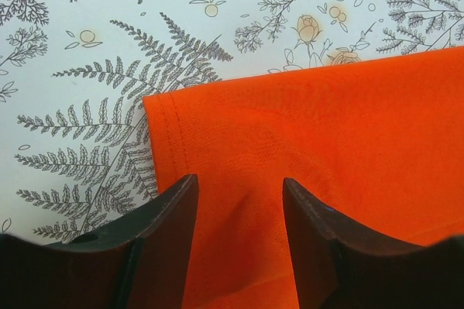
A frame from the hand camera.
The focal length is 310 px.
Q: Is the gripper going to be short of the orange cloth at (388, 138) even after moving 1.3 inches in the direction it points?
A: yes
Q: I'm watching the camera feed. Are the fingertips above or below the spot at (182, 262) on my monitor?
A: above
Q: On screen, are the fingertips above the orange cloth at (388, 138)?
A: no
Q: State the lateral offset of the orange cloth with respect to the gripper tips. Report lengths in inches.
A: right by 3.9
